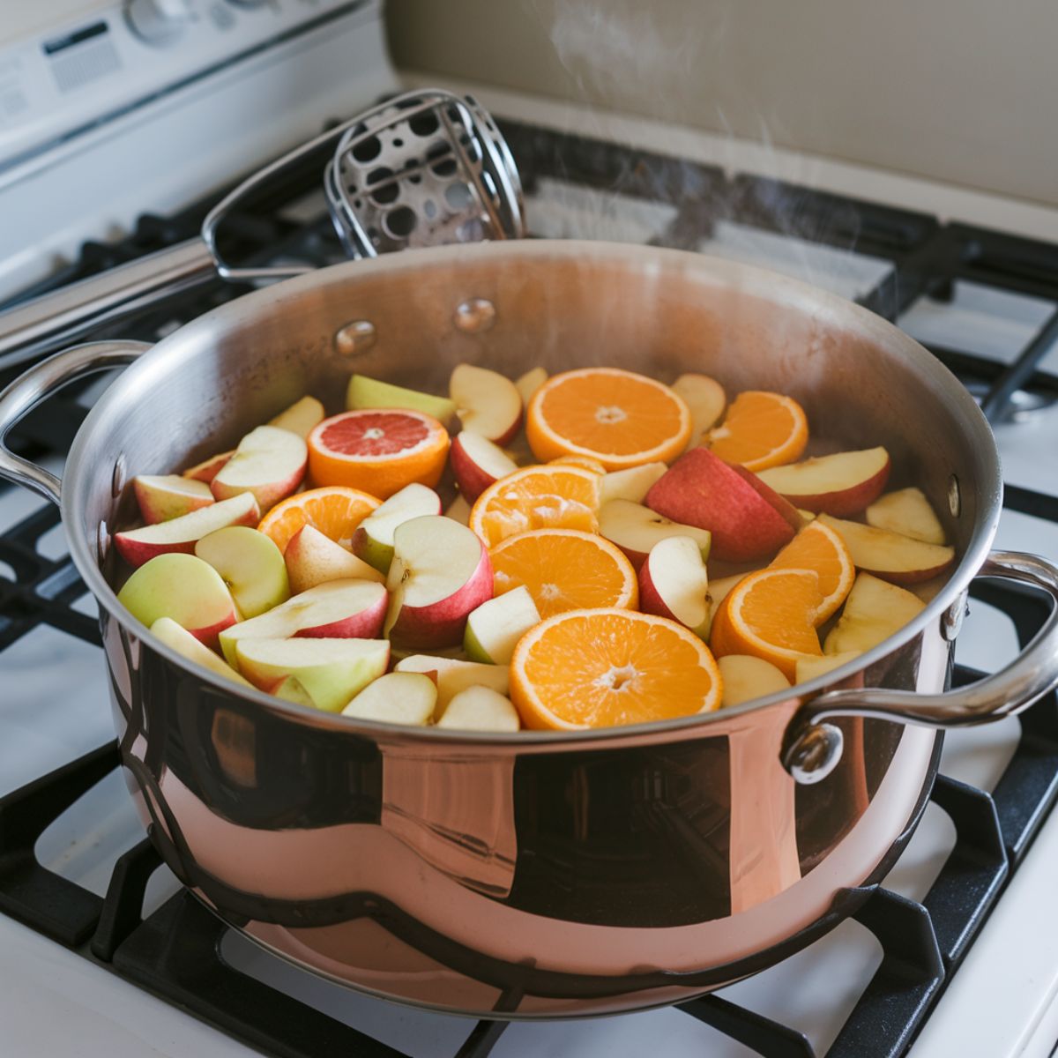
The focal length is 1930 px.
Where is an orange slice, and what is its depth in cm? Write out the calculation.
Pixel: (612, 671)
Opposite edges: (512, 673), (718, 668)
Size in the image = √((718 − 512)² + (673 − 668)²) = 206 px
True size ≈ 7.0 cm
Distance from the camera = focal length × true size / size in the image = 1930 × 7.0 / 206 = 65.6 cm
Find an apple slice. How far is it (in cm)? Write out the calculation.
Pixel: (316, 615)
Opposite edges: (220, 639), (387, 597)
Size in the image = √((387 − 220)² + (639 − 597)²) = 172 px
True size ≈ 6.3 cm
Distance from the camera = focal length × true size / size in the image = 1930 × 6.3 / 172 = 70.7 cm
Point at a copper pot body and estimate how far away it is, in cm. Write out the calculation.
Pixel: (525, 806)
Opposite edges: (164, 851), (977, 419)
Size in the image = √((977 − 164)² + (851 − 419)²) = 921 px
True size ≈ 29.4 cm
Distance from the camera = focal length × true size / size in the image = 1930 × 29.4 / 921 = 61.6 cm
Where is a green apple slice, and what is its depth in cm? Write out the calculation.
Pixel: (499, 626)
Opposite edges: (470, 658), (530, 594)
Size in the image = √((530 − 470)² + (658 − 594)²) = 88 px
True size ≈ 3.2 cm
Distance from the camera = focal length × true size / size in the image = 1930 × 3.2 / 88 = 70.2 cm
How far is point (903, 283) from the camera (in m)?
0.984
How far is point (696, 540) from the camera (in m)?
0.768
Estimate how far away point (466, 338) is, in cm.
87.8
